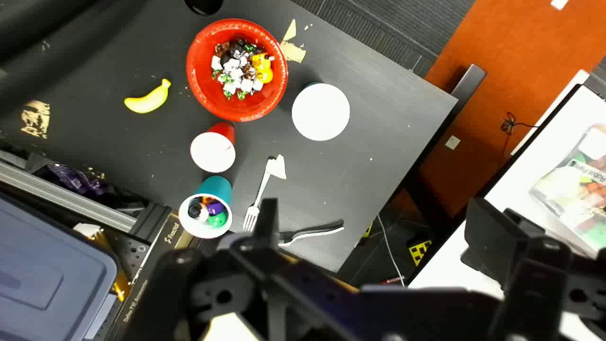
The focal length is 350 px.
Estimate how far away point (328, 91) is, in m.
0.574
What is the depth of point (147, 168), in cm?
73.8
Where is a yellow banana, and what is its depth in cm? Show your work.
Pixel: (149, 97)
Opposite edges: (129, 109), (168, 89)
Span in pixels = √((168 - 129)² + (109 - 89)²) = 44 px
True span ≈ 8.5 cm
Distance = focal length × true span / span in pixels = 350 × 8.5 / 44 = 67.6 cm
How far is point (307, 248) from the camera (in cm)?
85.0
